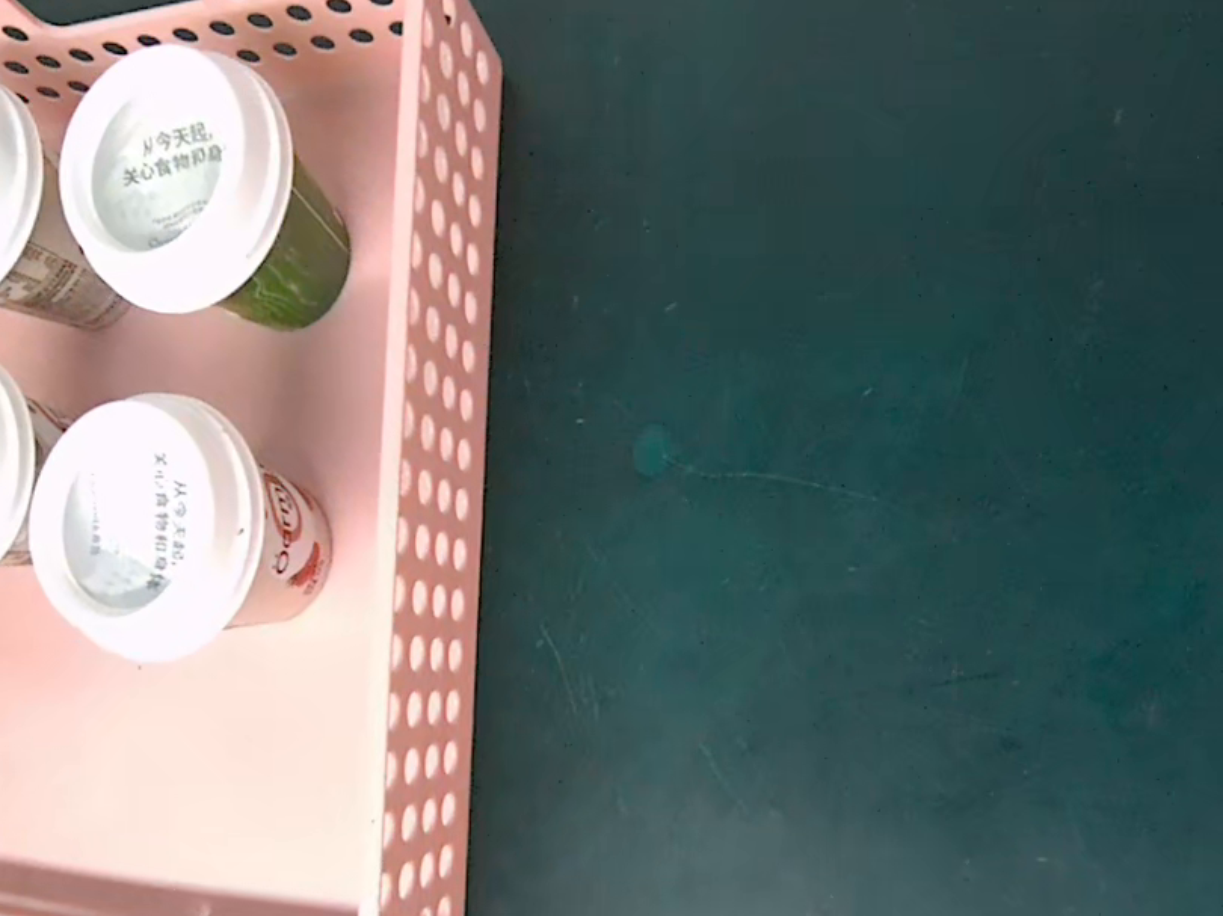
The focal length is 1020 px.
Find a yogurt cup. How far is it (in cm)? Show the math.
Pixel: (181, 542)
Edge pixels: (84, 633), (248, 447)
Size in pixels = √((248 - 84)² + (633 - 447)²) = 248 px
Real size ≈ 6.8 cm
Depth = focal length · real size / size in pixels = 1020 · 6.8 / 248 = 28.0 cm
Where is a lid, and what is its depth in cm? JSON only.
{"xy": [181, 153], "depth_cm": 30.7}
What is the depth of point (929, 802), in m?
0.286
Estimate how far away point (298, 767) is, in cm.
35.4
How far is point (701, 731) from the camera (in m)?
0.308
